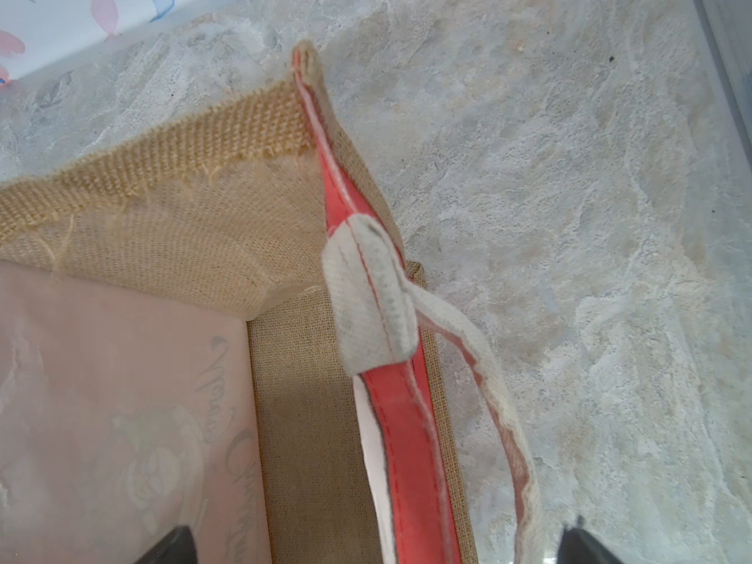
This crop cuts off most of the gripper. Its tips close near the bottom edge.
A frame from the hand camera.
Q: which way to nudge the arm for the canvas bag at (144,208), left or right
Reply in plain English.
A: The answer is left.
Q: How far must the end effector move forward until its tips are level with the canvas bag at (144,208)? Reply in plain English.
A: 0.096 metres forward.
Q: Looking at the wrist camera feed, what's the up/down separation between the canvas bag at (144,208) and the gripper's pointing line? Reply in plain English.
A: 0.059 metres up in the wrist view.
